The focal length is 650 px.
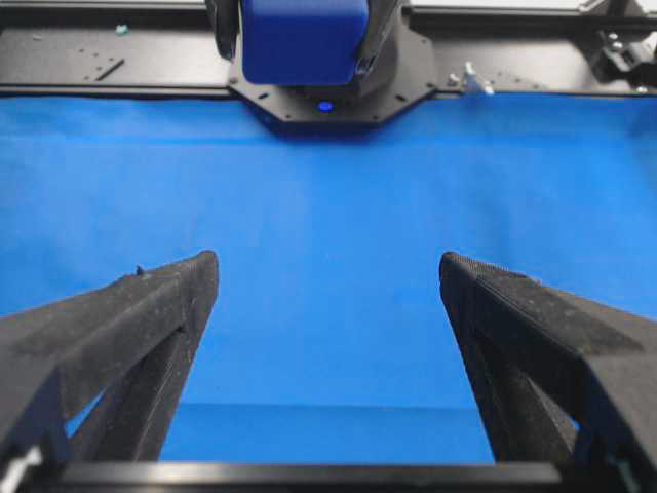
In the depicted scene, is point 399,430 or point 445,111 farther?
point 445,111

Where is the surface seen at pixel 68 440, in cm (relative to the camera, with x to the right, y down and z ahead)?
(-3.6, 2.8, 9.3)

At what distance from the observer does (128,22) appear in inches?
29.23

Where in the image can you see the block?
[305, 42]

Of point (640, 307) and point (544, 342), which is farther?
point (640, 307)

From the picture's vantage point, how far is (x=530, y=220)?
52.9 cm

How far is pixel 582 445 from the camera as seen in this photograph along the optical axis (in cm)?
9.0

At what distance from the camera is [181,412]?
40.4 cm

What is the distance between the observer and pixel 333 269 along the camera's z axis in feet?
1.603

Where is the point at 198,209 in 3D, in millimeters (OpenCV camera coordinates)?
(-97, -27, 533)

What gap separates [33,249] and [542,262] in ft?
1.281

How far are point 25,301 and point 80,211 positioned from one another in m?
0.095

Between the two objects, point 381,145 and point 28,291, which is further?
point 381,145

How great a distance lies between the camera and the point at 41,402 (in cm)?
8.9

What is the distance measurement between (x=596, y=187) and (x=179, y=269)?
0.495 m

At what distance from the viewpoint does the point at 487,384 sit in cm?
13.3

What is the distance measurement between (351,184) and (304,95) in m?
0.105

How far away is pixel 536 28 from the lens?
0.741m
